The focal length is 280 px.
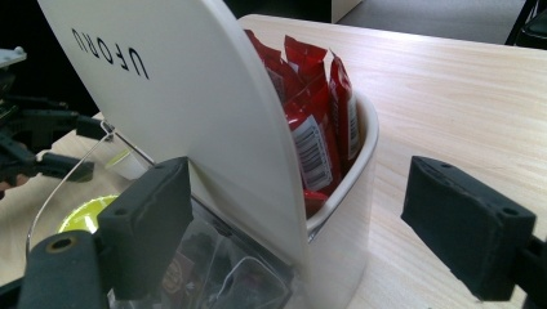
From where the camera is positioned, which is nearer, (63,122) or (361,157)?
(361,157)

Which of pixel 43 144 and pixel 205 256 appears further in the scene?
pixel 43 144

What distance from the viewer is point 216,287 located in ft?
0.388

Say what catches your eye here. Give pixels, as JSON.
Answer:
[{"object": "tall white panel", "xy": [181, 84]}]

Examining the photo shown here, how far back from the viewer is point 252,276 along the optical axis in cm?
11.4

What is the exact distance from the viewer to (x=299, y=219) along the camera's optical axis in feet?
0.240

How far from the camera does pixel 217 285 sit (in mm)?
118

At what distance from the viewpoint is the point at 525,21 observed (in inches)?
29.77

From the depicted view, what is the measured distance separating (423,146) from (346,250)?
0.594 ft

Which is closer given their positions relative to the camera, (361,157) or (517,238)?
(517,238)

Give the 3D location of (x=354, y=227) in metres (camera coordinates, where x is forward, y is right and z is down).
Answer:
(0.123, 0.036, 0.032)

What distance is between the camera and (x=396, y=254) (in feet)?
0.673

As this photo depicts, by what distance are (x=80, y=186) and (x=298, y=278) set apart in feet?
1.159

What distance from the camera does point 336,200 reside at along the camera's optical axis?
0.299 feet

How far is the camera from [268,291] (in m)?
0.106

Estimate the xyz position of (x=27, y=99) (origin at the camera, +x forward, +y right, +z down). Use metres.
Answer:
(0.290, -0.256, -0.057)

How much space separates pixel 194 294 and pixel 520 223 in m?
0.115

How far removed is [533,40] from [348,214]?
932mm
